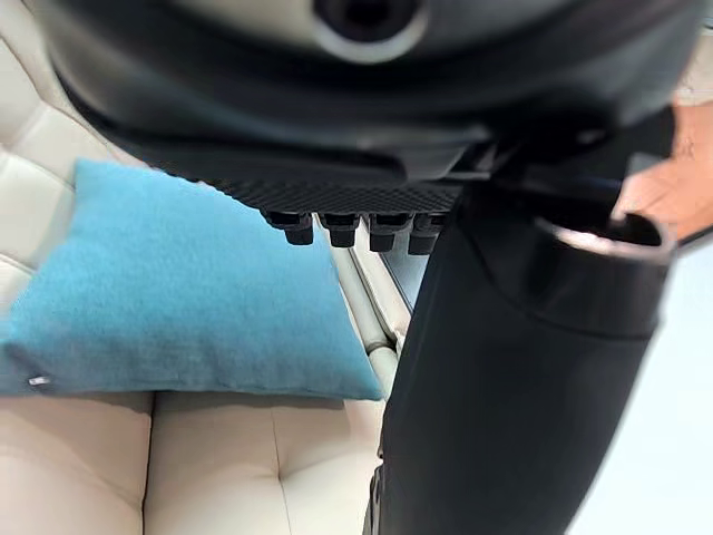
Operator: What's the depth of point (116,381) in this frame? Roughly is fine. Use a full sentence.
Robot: In this image, the depth of point (116,381) is roughly 0.31 m.
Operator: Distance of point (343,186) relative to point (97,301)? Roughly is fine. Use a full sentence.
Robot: The real-world distance between point (97,301) and point (343,186) is approximately 0.34 m.
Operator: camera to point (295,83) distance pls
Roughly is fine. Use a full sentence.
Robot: Point (295,83) lies at roughly 0.05 m from the camera.
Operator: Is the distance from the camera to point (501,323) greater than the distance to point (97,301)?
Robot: no
